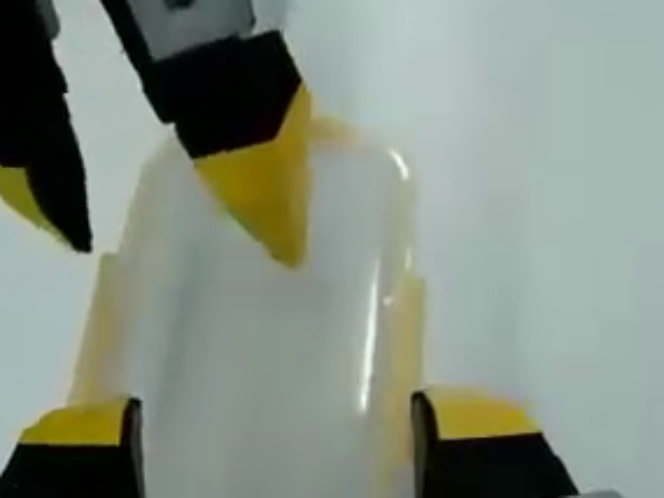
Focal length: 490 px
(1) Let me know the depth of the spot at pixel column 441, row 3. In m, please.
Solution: 0.292m.
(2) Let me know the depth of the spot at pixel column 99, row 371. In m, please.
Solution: 0.231m.
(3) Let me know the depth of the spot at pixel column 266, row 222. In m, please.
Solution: 0.117m.
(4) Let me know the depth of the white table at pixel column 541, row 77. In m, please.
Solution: 0.261m.
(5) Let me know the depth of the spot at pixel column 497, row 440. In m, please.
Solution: 0.087m.
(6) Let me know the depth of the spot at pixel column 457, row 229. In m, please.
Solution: 0.237m.
